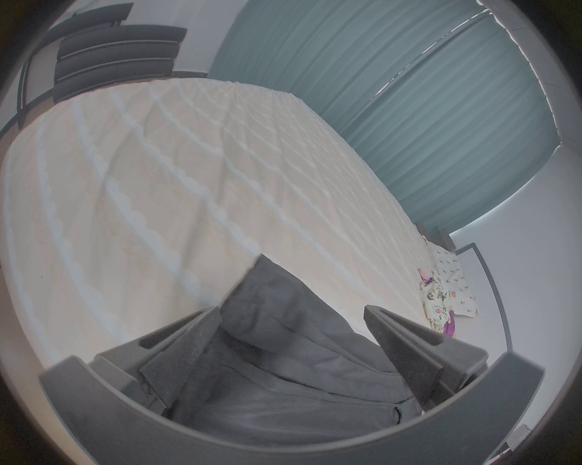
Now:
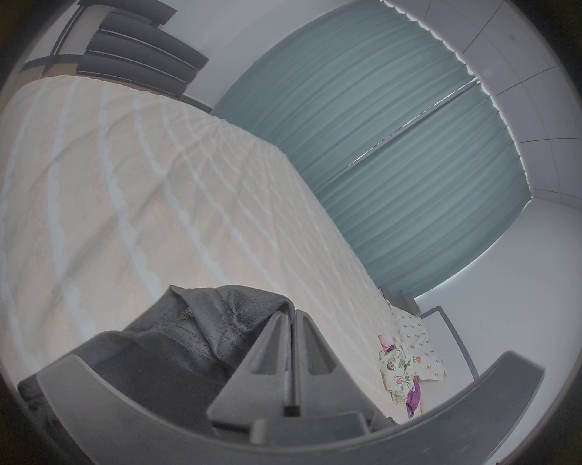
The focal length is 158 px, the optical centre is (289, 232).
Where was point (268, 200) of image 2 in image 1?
[307, 152]
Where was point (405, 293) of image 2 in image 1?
[440, 228]
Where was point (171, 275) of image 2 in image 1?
[265, 235]
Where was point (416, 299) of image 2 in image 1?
[450, 235]
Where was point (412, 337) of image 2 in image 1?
[448, 272]
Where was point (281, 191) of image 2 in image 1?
[313, 139]
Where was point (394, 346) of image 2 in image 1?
[432, 279]
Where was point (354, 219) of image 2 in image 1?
[384, 155]
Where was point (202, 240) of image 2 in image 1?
[275, 202]
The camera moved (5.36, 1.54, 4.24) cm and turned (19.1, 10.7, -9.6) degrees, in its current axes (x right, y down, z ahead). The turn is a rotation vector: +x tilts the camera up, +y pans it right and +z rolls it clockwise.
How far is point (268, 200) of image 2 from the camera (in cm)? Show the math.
Match in image 1: (307, 152)
Lens distortion: too large to triangulate
Depth ≈ 44.2 cm
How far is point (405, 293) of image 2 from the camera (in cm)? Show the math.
Match in image 1: (440, 228)
Lens distortion: too large to triangulate
Depth ≈ 153.6 cm
